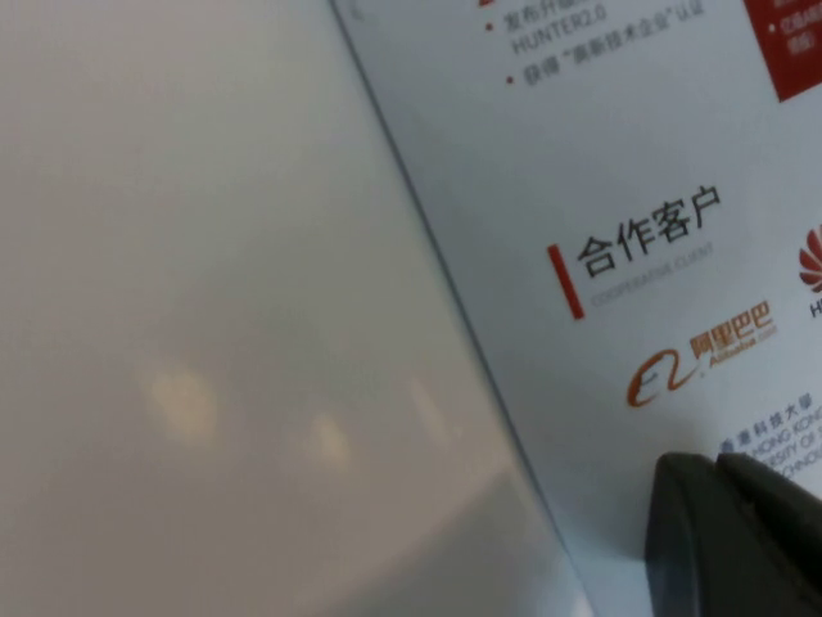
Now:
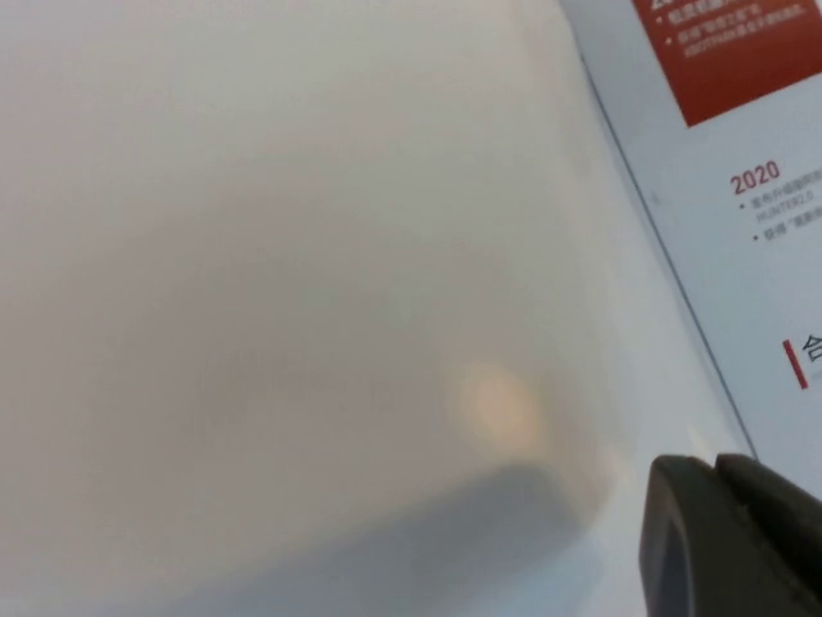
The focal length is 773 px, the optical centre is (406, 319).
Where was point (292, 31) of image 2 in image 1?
out of view
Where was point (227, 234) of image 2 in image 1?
out of view
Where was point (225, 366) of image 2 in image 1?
out of view
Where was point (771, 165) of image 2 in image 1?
out of view
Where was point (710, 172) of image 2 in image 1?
out of view
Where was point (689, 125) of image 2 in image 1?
out of view
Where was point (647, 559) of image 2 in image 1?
on the gripper
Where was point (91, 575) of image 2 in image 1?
out of view
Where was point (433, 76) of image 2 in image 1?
out of view
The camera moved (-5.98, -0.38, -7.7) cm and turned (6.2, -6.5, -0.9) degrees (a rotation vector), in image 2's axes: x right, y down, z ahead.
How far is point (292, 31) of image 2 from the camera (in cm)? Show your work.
Match in image 1: out of view, so can't triangulate
Estimated depth ≈ 16.1 cm
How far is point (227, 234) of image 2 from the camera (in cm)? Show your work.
Match in image 1: out of view, so can't triangulate
Estimated depth ≈ 15.6 cm
